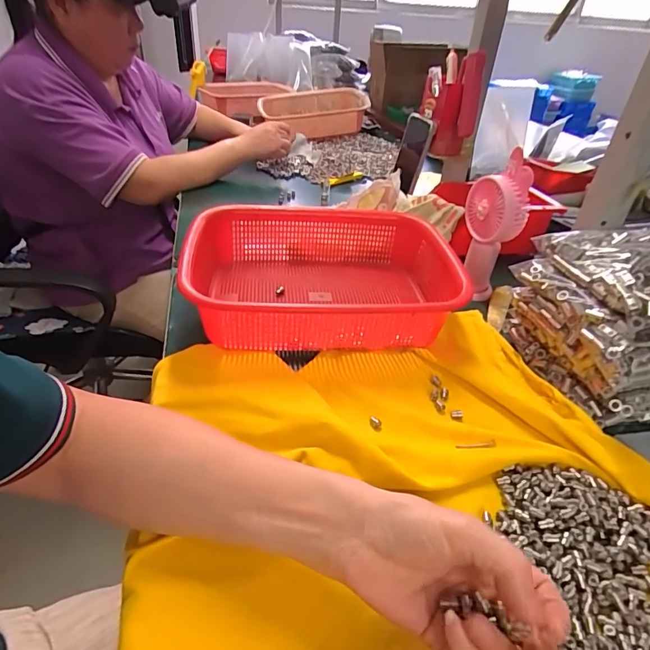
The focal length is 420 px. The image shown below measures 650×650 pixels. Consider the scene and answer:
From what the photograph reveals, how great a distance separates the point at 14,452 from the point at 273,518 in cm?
15.0

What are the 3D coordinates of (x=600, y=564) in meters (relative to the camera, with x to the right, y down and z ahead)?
(0.181, 0.158, 0.277)

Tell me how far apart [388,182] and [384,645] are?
50.4 centimetres

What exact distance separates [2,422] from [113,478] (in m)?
0.068

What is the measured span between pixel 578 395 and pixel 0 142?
94.3 cm

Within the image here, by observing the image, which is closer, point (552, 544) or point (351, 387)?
point (552, 544)

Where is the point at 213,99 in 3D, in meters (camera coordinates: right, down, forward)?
(-0.322, -0.648, 1.214)

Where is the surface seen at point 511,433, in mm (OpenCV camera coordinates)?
(157, 91, 355)

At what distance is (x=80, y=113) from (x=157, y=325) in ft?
1.325

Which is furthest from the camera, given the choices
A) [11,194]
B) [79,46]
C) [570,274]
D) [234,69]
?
[234,69]

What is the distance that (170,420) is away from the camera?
0.934ft

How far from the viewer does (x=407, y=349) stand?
441 millimetres

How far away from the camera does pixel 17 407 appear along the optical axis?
0.234 m

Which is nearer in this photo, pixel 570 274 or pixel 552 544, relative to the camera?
pixel 552 544

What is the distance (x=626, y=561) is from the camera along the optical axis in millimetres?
282

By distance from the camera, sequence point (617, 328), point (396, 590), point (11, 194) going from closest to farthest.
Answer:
point (396, 590)
point (617, 328)
point (11, 194)

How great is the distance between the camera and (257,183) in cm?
89.8

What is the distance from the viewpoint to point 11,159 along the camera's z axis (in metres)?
0.743

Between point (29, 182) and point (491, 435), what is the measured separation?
0.867 m

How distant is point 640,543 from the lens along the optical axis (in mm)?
291

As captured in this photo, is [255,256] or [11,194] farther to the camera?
[11,194]

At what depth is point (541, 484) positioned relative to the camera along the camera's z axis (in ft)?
1.071

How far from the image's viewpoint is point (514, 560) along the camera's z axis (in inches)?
7.68
